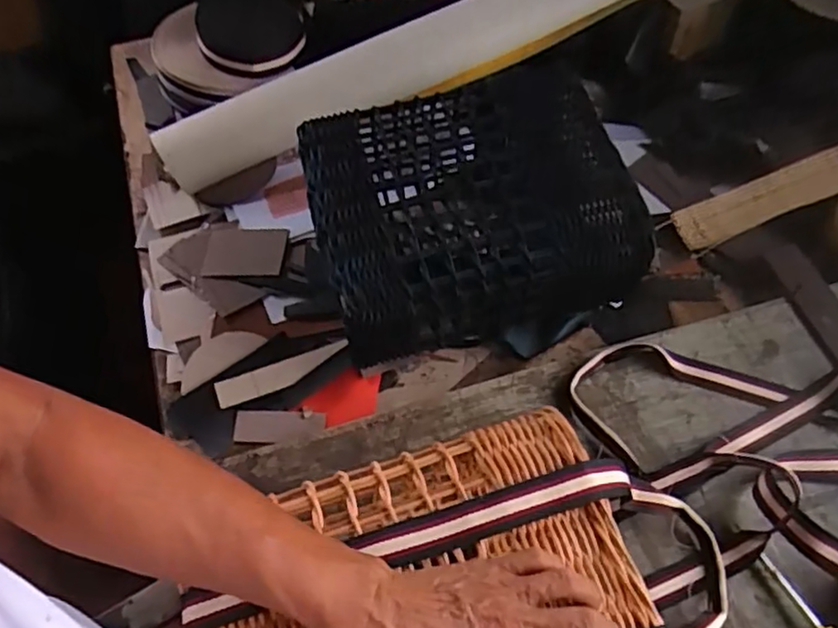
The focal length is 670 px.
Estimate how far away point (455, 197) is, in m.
0.608
